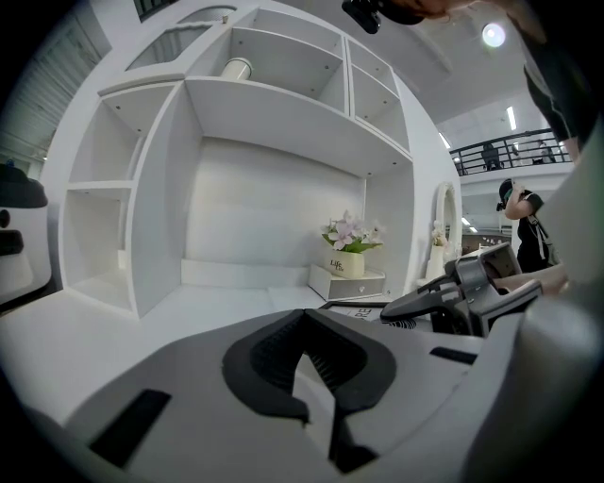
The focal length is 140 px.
Q: How far is the surface at (254, 131) from the surface at (183, 165)? No need to be exact.
A: 9 in
Q: How far is the surface at (205, 247) from the surface at (255, 288)? No need to be exact.
A: 8 in
Q: How far is the surface at (310, 314) from the surface at (386, 201)? No need to be exact.
A: 21 in
Q: How far into the scene is the surface at (254, 131), counting from the camera? No need to be exact.
A: 14 in
Q: I'd like to know how much farther the surface at (205, 247) is than the surface at (248, 326) from where the camera is. No need to be exact.
A: 13 in
Q: Camera distance of the surface at (255, 288)? No need to be exact.
A: 17 in
